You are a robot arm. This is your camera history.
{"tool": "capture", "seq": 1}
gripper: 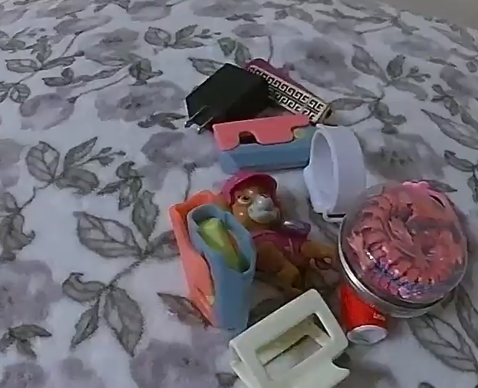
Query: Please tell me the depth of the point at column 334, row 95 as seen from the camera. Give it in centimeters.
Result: 37 centimeters.
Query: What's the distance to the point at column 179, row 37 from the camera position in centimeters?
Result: Estimated at 44 centimeters.
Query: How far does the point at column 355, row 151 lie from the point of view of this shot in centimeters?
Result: Maybe 26 centimeters.
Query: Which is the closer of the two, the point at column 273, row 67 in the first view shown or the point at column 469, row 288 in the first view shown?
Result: It's the point at column 469, row 288 in the first view shown.
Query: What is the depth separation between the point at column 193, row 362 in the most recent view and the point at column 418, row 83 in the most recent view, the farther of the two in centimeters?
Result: Close to 18 centimeters.
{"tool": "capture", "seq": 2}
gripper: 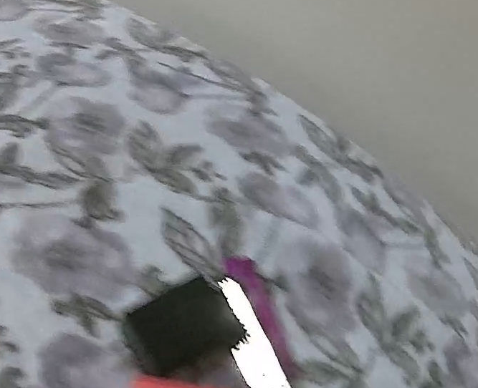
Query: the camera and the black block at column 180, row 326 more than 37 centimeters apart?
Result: No.
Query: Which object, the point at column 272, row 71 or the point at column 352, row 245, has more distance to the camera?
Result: Farther: the point at column 272, row 71
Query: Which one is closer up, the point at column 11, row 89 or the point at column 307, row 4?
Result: Pretty sure it's the point at column 11, row 89.
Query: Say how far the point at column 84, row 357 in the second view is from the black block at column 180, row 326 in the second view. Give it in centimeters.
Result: My estimate is 6 centimeters.
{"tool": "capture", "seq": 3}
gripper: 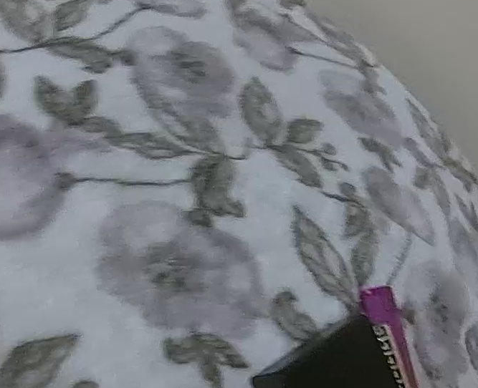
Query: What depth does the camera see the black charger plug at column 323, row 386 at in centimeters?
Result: Estimated at 15 centimeters.
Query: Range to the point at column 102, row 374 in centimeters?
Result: Close to 14 centimeters.
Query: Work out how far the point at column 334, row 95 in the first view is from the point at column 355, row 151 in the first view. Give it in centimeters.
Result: Around 13 centimeters, point to point.
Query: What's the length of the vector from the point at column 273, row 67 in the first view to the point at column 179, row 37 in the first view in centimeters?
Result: Close to 12 centimeters.
